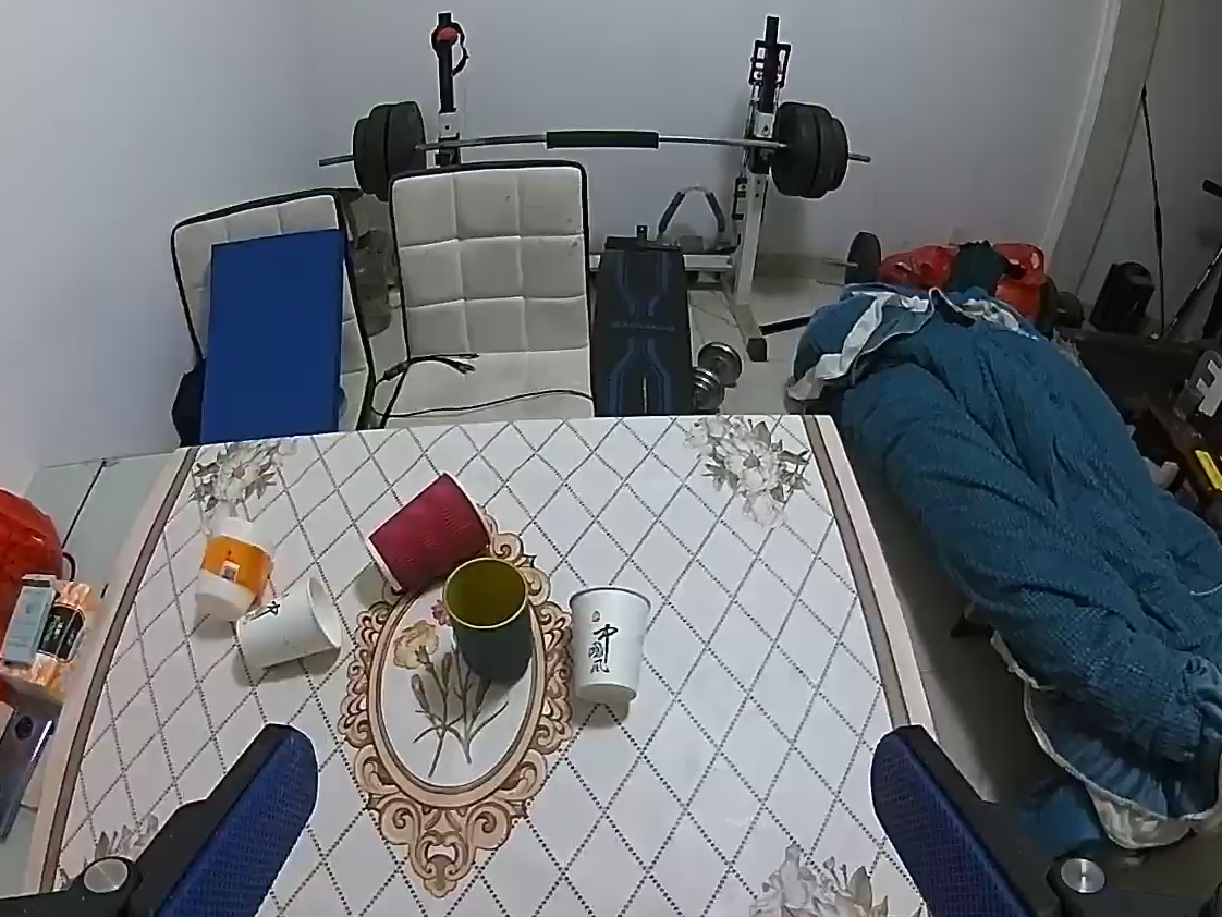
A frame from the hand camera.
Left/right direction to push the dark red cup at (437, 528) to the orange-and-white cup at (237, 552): left.
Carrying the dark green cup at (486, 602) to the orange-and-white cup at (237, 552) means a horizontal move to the left in the frame.
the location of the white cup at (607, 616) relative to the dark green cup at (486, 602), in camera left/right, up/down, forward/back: 4.1 inches to the right, 0.5 inches down and 0.2 inches forward
